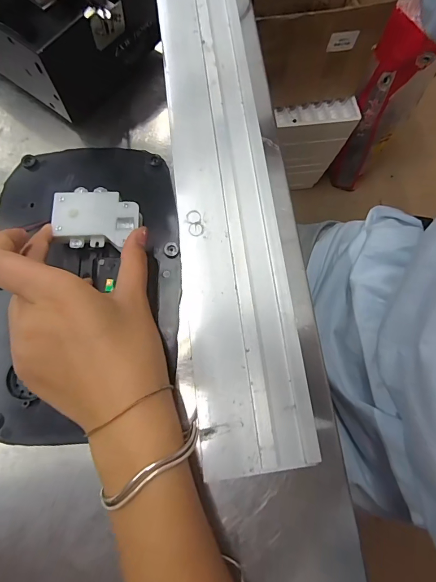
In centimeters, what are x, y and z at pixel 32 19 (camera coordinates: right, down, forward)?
(-13.2, -19.5, 23.5)

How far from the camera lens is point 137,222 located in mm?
259

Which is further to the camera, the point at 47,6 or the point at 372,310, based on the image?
the point at 372,310

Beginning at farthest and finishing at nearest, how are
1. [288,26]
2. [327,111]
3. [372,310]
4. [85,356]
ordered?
1. [327,111]
2. [288,26]
3. [372,310]
4. [85,356]

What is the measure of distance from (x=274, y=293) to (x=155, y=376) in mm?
106

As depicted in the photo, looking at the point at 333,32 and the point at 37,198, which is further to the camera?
the point at 333,32

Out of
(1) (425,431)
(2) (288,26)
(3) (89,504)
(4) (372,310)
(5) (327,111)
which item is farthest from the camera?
(5) (327,111)

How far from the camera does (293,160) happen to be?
37.21 inches

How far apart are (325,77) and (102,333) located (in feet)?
2.668

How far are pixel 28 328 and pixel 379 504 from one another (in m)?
0.364

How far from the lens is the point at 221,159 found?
282mm

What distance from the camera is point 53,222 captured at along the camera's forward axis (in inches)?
10.11

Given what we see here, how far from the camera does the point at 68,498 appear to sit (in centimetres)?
25.0

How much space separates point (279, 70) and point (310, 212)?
50.7cm

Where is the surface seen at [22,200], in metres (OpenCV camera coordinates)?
(-0.161, -0.076, 0.287)

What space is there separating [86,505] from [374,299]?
0.999 ft

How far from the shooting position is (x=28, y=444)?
249 mm

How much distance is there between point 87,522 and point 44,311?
0.500ft

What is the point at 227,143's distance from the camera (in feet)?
0.934

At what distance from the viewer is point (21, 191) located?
28.9 centimetres

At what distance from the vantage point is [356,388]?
351 millimetres

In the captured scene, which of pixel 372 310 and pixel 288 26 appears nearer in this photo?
pixel 372 310

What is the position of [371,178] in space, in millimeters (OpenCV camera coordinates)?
(512, -379, 1133)
